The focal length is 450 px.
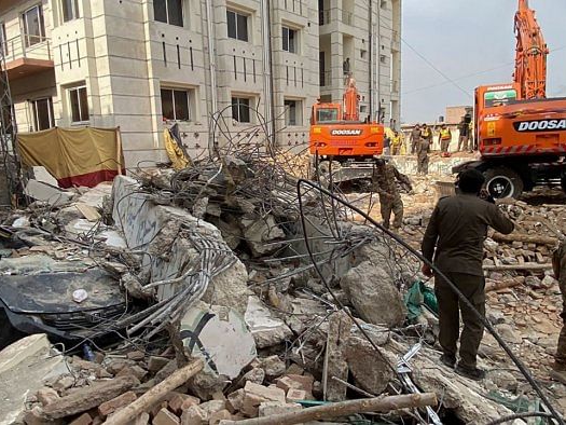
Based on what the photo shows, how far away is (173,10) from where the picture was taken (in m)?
16.3

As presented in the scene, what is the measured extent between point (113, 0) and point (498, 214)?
567 inches

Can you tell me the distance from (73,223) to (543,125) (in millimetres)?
9105

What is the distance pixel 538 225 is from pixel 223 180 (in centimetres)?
571

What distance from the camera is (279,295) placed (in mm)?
4169

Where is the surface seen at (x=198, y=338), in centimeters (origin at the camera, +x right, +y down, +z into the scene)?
(-53, 80, 287)

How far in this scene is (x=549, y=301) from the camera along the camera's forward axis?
5.94 metres

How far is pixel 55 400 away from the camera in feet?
8.75

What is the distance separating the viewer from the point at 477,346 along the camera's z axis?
349cm

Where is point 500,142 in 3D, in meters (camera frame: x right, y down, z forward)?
(4.57, -1.46, 9.16)

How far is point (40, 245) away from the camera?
5718mm

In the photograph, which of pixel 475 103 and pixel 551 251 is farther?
pixel 475 103

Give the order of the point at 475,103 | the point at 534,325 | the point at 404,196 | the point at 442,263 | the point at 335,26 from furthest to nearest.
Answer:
the point at 335,26
the point at 404,196
the point at 475,103
the point at 534,325
the point at 442,263

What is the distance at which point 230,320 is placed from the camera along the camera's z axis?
9.91 ft

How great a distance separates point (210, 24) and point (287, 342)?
53.2ft

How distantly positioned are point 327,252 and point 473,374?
6.29 ft

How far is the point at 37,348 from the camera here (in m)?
3.35

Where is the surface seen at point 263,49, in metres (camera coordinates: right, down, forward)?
(-0.83, -7.10, 19.44)

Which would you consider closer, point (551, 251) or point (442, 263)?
point (442, 263)

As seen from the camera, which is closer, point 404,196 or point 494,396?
point 494,396

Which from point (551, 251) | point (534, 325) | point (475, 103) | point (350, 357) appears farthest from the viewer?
point (475, 103)

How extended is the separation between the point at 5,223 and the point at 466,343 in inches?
289

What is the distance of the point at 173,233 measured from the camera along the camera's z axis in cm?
411
